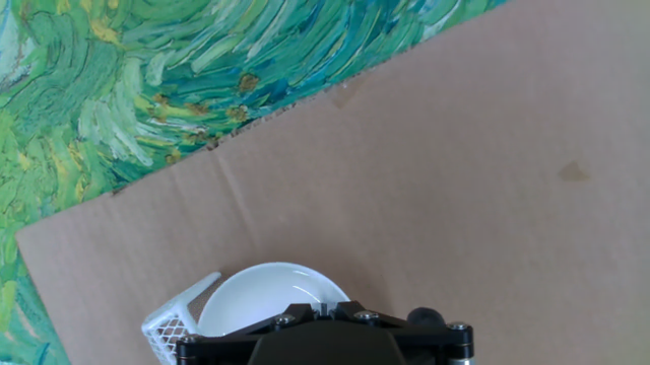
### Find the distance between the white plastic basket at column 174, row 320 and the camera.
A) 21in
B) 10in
B) 10in

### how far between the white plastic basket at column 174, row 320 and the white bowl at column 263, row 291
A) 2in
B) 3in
A) 2in

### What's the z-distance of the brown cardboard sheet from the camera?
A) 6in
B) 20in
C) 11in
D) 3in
C) 11in

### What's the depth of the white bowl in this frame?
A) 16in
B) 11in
B) 11in

